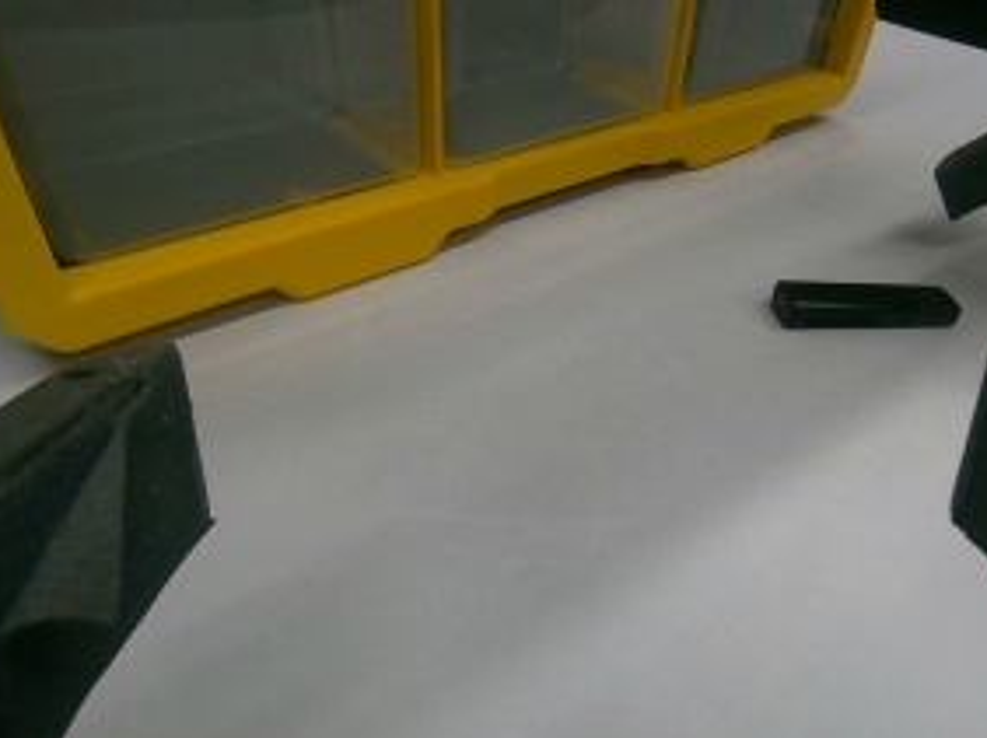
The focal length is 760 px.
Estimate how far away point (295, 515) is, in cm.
17.7
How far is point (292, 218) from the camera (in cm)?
23.1
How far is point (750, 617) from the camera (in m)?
0.164
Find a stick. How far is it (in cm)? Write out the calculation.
Location: (866, 306)
Opposite edges: (771, 304), (957, 304)
Apparent size = 957 - 771 = 186 px
True size ≈ 6.4 cm
Depth = focal length * true size / apparent size = 760 * 6.4 / 186 = 26.2 cm
